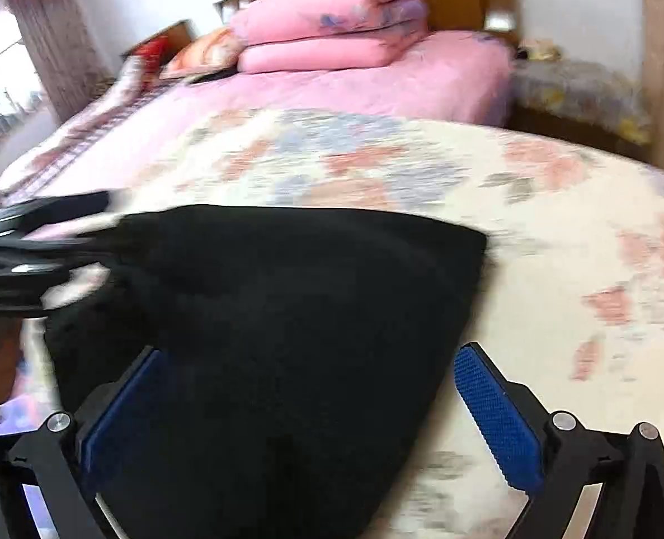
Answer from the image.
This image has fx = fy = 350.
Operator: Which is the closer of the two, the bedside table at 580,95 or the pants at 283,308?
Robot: In the comparison between the bedside table at 580,95 and the pants at 283,308, the closer to the camera is the pants.
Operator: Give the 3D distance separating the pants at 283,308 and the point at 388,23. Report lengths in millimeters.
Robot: Straight-line distance, the pants at 283,308 to the point at 388,23: 1130 mm.
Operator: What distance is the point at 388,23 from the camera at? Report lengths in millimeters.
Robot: The photo places the point at 388,23 at a depth of 921 mm.
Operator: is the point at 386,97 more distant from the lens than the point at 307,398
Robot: Yes.
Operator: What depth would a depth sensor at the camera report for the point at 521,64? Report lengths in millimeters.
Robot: The range from the camera to the point at 521,64 is 1015 mm.
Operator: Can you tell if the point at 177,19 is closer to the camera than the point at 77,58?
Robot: Yes.
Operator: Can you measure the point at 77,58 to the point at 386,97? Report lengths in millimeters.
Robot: The direct distance between the point at 77,58 and the point at 386,97 works out to 3826 mm.
